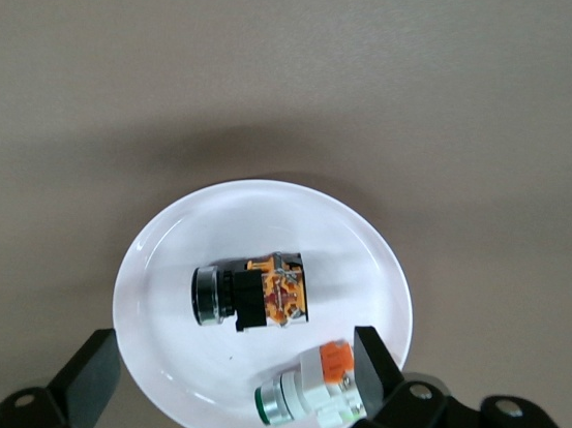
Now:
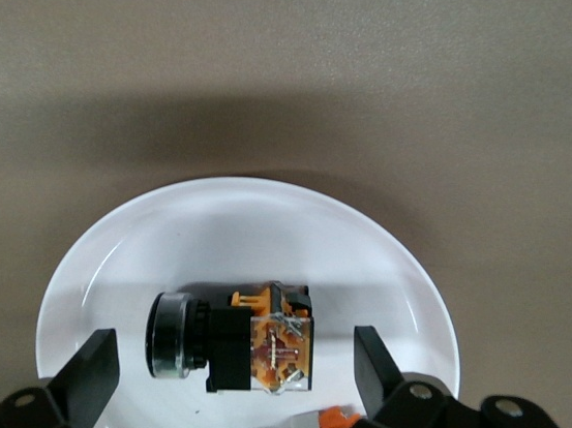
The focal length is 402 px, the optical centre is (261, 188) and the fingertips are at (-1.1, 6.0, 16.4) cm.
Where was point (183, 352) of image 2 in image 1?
[218, 305]
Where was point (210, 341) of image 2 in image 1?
[236, 293]
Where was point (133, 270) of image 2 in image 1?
[176, 254]
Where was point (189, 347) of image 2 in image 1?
[222, 301]
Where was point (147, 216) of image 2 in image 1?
[181, 216]
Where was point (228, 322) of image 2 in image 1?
[246, 280]
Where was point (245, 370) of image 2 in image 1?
[261, 312]
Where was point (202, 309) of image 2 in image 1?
[227, 275]
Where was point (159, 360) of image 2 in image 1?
[202, 312]
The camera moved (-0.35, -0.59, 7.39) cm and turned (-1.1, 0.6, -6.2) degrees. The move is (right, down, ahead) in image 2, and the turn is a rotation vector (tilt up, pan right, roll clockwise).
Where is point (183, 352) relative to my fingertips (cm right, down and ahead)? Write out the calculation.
Same point in image 1: (218, 305)
Lens distortion: small
Without the rotation = (218, 305) rotated by (1.1, -0.6, 6.2) degrees = (202, 291)
Shift in y = 291 - 352 = -61 px
Pixels from centre = 291 - 188 = 103 px
Depth = (focal length * move down - pixels from centre * move ahead) / shift = (402 * (-0.59) - 103 * 7.39) / (-61) = (-237.18 - 761.17) / (-61) = -998.35 / (-61) = 16.4 cm
Right of the camera = (x - centre x) * depth / focal length = (183 - 261) * 16.4 / 402 = -3.2 cm
Down from the camera = (y - centre y) * depth / focal length = (352 - 188) * 16.4 / 402 = 6.7 cm
Offset = (right, down, depth) - fingertips = (-3.2, 6.7, 16.4) - (-1.1, 6.0, 16.4) = (-2.1, 0.7, 0.0) cm
Would the fingertips close on that exact spot? maybe
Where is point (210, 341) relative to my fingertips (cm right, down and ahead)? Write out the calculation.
Same point in image 1: (236, 293)
Lens distortion: small
Without the rotation = (236, 293) rotated by (1.1, -0.6, 6.2) degrees = (221, 281)
Shift in y = 281 - 341 = -60 px
Pixels from centre = 281 - 188 = 93 px
Depth = (focal length * move down - pixels from centre * move ahead) / shift = (402 * (-0.59) - 93 * 7.39) / (-60) = (-237.18 - 687.27) / (-60) = -924.45 / (-60) = 15.4 cm
Right of the camera = (x - centre x) * depth / focal length = (210 - 261) * 15.4 / 402 = -2.0 cm
Down from the camera = (y - centre y) * depth / focal length = (341 - 188) * 15.4 / 402 = 5.9 cm
Offset = (right, down, depth) - fingertips = (-2.0, 5.9, 15.4) - (-1.1, 6.0, 16.4) = (-0.9, -0.1, -1.0) cm
Would the fingertips close on that exact spot? yes
